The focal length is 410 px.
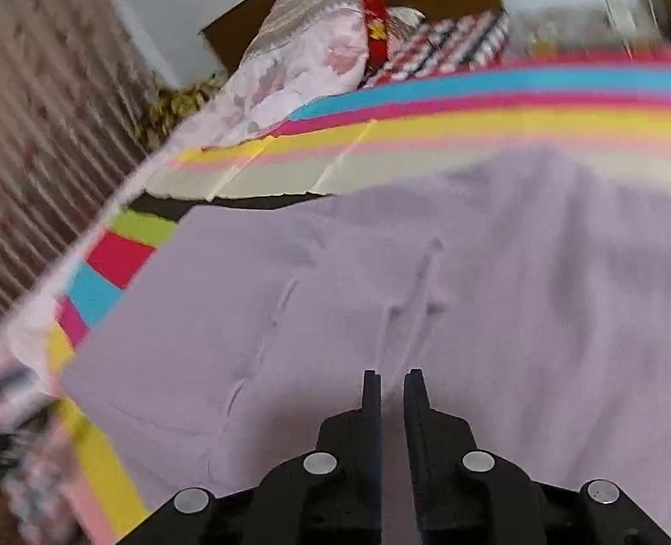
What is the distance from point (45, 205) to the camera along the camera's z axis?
165.9cm

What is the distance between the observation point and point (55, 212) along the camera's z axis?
1.709 metres

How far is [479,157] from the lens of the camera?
0.284 metres

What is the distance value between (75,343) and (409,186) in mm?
456

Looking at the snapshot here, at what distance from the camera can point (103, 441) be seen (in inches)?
10.55

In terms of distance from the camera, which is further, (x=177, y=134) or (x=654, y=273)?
(x=177, y=134)

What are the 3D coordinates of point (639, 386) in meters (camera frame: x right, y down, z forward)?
(0.117, 0.044, 0.121)

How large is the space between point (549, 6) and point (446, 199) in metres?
1.404

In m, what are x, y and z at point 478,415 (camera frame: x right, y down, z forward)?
(0.058, 0.059, 0.153)

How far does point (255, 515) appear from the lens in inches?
2.42

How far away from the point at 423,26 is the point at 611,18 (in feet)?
2.309

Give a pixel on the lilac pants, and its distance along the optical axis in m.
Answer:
(539, 310), 0.169 m

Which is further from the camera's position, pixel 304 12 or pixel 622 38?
pixel 304 12

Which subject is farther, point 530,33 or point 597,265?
point 530,33

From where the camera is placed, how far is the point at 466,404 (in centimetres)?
15.9

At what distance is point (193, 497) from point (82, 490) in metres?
0.280

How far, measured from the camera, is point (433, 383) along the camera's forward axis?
17.4 centimetres

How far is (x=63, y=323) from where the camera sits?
20.65 inches
